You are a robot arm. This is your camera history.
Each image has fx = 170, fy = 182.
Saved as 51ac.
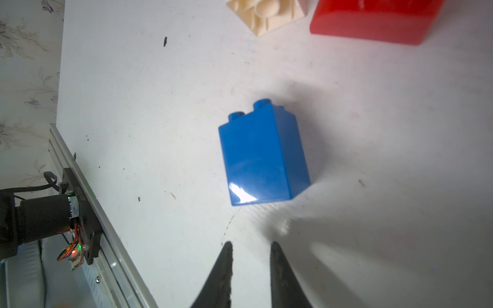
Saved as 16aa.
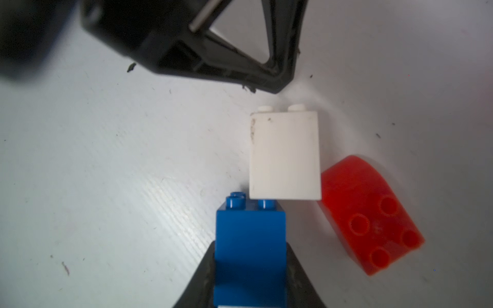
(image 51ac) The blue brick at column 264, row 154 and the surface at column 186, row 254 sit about 130 mm from each other.
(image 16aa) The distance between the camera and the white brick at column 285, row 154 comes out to 86 mm.
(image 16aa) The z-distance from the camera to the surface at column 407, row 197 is 101 mm.
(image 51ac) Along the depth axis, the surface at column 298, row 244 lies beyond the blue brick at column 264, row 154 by 22 mm.
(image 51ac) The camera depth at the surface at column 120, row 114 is 224 mm.
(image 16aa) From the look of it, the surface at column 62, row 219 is 120 mm from the camera.
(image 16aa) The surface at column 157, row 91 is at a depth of 122 mm.
